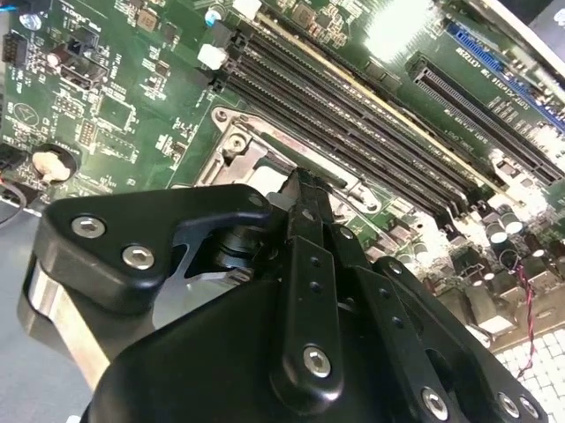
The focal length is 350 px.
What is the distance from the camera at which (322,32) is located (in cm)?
13.9

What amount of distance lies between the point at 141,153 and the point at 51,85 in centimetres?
5.1

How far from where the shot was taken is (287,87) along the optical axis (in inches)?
5.97

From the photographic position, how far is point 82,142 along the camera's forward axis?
0.185 m

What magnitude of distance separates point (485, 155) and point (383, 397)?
5.56 inches

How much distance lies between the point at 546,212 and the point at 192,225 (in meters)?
0.191

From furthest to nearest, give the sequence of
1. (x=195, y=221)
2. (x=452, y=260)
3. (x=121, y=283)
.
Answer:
(x=452, y=260) → (x=195, y=221) → (x=121, y=283)

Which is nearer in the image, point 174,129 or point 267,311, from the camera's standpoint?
point 267,311

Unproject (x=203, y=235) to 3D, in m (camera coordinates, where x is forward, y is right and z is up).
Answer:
(0.095, -0.021, -0.007)

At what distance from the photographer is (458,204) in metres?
0.178

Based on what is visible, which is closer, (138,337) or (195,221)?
(138,337)

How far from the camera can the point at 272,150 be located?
0.172m

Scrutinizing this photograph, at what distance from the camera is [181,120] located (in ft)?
0.561

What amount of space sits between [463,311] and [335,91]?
0.161 metres

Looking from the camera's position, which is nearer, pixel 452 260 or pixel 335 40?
pixel 335 40

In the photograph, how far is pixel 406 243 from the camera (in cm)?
21.0

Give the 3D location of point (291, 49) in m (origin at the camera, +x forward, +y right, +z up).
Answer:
(0.143, 0.004, 0.066)

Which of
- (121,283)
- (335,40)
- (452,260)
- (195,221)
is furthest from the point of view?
(452,260)

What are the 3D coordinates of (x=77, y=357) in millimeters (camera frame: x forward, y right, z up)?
(68, -40, -29)

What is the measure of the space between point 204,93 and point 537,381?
22.9 centimetres

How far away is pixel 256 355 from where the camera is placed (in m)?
0.066

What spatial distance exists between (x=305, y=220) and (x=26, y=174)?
18.0cm

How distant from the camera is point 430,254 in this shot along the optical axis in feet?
0.701
